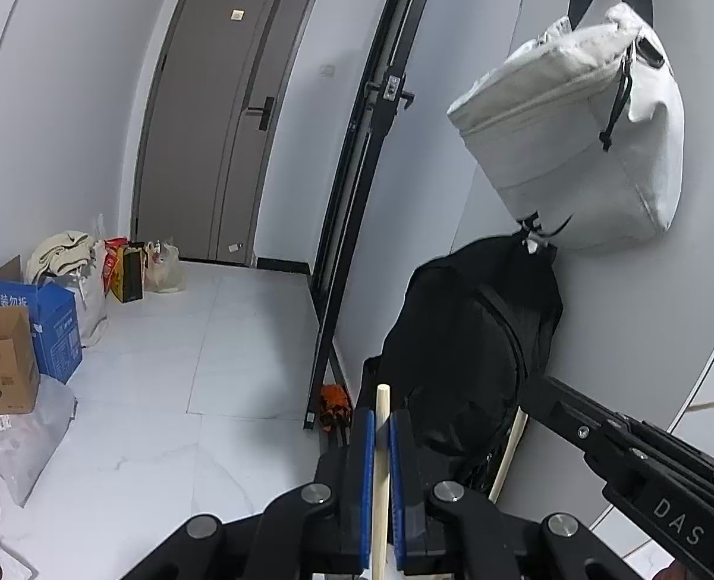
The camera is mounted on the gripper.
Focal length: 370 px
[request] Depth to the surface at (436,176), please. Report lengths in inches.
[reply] 32.9 inches
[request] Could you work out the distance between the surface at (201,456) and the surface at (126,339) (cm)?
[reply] 68.0 centimetres
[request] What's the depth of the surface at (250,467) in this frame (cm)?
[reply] 87.6 centimetres
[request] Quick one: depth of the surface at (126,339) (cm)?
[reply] 124.7 centimetres
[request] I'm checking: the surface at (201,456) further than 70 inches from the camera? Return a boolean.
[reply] false
